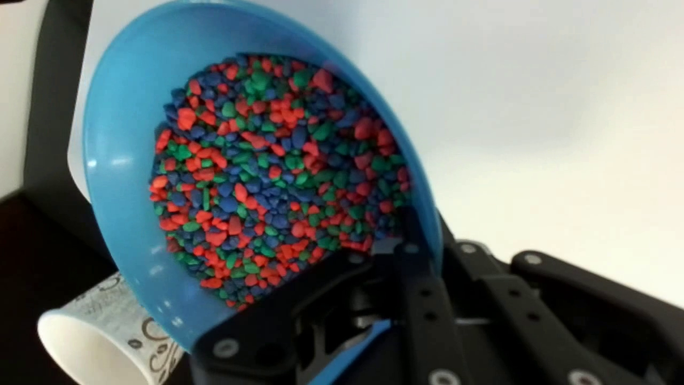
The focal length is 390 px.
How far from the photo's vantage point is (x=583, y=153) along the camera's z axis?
0.187 m

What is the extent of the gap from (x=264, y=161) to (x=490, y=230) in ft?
0.431

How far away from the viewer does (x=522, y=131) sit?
191mm

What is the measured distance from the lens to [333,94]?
17.1 cm

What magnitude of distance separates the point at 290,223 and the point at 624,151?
0.539 feet

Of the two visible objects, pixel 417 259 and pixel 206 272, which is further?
pixel 206 272

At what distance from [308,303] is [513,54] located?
145mm

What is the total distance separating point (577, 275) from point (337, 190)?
0.108 metres

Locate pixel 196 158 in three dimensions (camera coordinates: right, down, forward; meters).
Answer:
(-0.081, -0.020, 0.215)

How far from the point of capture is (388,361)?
0.273 ft

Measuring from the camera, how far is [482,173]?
20.8 cm

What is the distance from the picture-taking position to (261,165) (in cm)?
20.1

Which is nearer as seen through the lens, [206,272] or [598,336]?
[598,336]

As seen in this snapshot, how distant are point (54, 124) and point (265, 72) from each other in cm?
66.5

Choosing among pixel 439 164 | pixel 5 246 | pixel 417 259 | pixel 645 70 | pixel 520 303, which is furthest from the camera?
pixel 5 246

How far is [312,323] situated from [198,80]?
5.85 inches

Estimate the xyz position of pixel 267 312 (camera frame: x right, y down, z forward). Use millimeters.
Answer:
(-19, 29, 96)

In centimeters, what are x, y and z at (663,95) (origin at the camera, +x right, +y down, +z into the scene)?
(13.4, -4.1, 16.6)

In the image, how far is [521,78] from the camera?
179mm

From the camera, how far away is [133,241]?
22.7 cm

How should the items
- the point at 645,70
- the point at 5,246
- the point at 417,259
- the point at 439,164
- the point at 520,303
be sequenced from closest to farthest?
the point at 520,303 → the point at 417,259 → the point at 645,70 → the point at 439,164 → the point at 5,246

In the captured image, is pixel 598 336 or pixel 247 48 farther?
pixel 247 48

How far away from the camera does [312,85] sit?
176 millimetres
